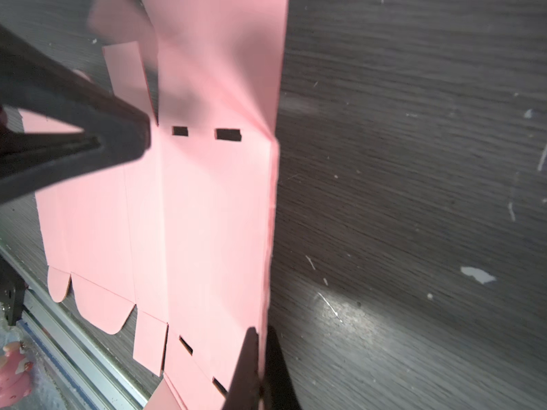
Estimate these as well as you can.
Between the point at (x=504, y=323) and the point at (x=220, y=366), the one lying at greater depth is the point at (x=220, y=366).
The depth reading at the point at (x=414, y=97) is 12 cm.
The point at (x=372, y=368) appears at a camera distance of 13 cm.
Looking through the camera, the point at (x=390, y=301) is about 13 cm away.
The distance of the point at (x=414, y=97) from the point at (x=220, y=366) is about 17 cm.
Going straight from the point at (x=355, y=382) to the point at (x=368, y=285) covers 6 cm.
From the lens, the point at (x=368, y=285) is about 13 cm away.
